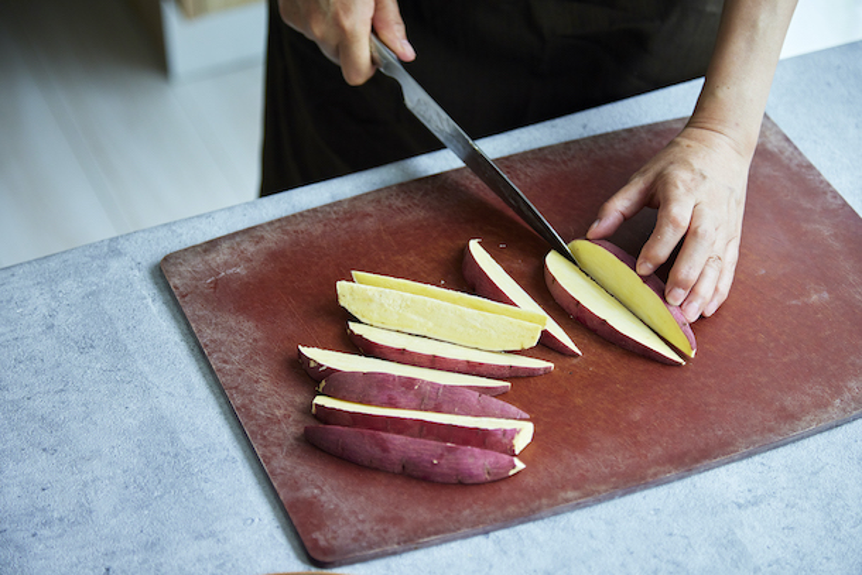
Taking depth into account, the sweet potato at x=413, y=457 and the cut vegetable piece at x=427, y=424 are 2.1 cm apart.
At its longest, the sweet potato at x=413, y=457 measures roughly 13.3 cm.
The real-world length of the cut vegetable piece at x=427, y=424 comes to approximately 13.6 cm.
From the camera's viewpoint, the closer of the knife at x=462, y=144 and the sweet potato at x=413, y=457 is the sweet potato.
